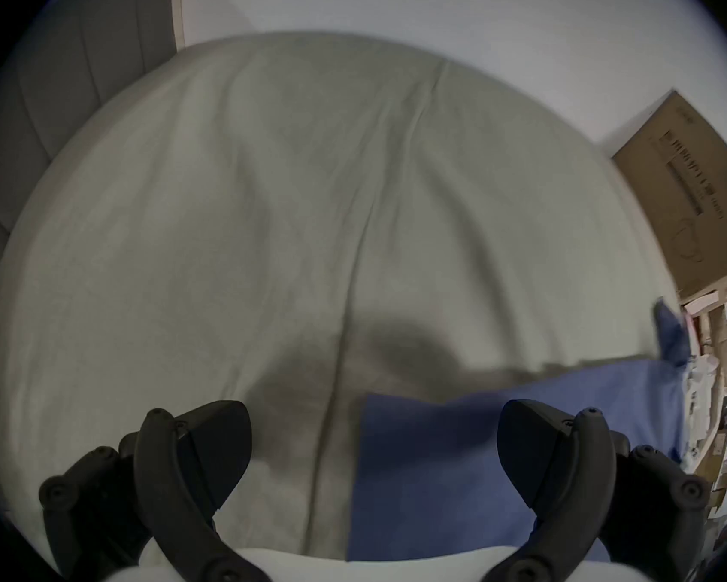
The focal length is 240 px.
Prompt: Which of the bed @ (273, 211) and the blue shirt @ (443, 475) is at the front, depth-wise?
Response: The blue shirt.

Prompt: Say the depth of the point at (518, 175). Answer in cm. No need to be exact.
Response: 19 centimetres.

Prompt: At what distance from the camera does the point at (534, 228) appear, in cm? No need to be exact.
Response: 16 centimetres.

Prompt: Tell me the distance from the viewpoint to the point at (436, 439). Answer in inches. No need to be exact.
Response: 3 inches.

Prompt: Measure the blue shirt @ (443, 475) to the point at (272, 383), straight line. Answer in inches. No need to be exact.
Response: 3 inches.

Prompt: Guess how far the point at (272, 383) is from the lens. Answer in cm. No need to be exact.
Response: 9 centimetres.

